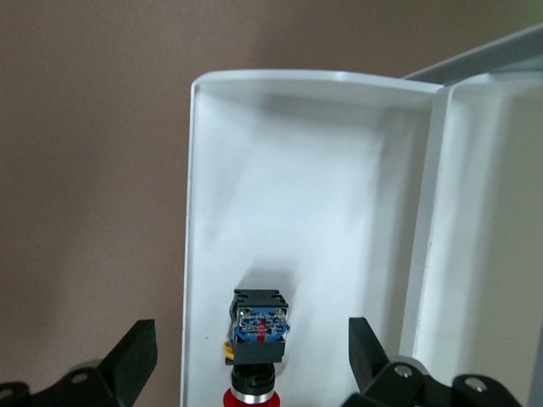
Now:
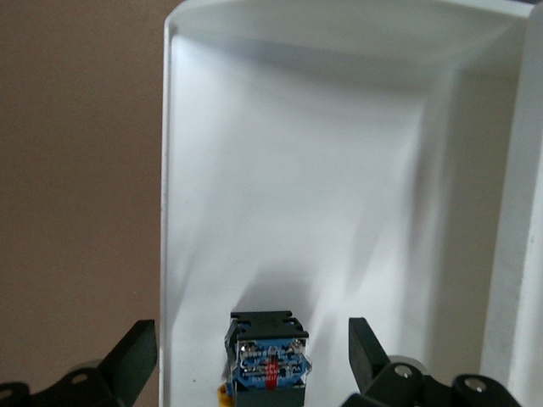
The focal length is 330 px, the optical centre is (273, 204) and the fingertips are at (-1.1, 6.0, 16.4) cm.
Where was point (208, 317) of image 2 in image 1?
[218, 291]
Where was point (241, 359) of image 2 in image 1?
[240, 320]
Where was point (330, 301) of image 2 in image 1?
[309, 283]
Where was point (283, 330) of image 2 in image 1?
[271, 302]
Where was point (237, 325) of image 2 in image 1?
[238, 297]
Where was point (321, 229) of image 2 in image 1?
[303, 230]
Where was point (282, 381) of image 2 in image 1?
[269, 337]
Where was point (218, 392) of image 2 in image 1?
[224, 345]
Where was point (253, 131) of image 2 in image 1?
[256, 160]
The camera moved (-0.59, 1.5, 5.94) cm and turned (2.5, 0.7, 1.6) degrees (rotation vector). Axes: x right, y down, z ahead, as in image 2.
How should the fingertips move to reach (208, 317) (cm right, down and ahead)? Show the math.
Match in image 1: (218, 291)
Lens distortion: small
With the camera's turn undone = (218, 291) rotated by (-2.5, -0.7, -1.6) degrees = (216, 308)
Shift in y = 308 - 317 = -9 px, too small to triangulate
Estimated depth ≈ 16.3 cm
Right of the camera = (x - centre x) · depth / focal length = (208 - 273) · 16.3 / 330 = -3.2 cm
Down from the camera = (y - centre y) · depth / focal length = (317 - 204) · 16.3 / 330 = 5.6 cm
From the fingertips = (right, down, depth) - fingertips = (-3.2, 5.6, 16.3) - (-1.1, 6.0, 16.4) = (-2.1, -0.4, -0.1) cm
If I closed now, would that point be between the fingertips? maybe
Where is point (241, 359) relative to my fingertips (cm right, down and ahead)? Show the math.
Match in image 1: (240, 320)
Lens distortion: small
With the camera's turn undone = (240, 320) rotated by (-2.5, -0.7, -1.6) degrees = (239, 338)
Shift in y = 338 - 359 = -21 px
Pixels from centre = 338 - 204 = 134 px
Depth = (focal length · move down - pixels from centre · move ahead) / shift = (330 · 1.5 - 134 · 5.94) / (-21) = (495 - 795.96) / (-21) = -300.96 / (-21) = 14.3 cm
Right of the camera = (x - centre x) · depth / focal length = (241 - 273) · 14.3 / 330 = -1.4 cm
Down from the camera = (y - centre y) · depth / focal length = (359 - 204) · 14.3 / 330 = 6.7 cm
From the fingertips = (right, down, depth) - fingertips = (-1.4, 6.7, 14.3) - (-1.1, 6.0, 16.4) = (-0.3, 0.7, -2.1) cm
If I closed now, would that point be between the fingertips? yes
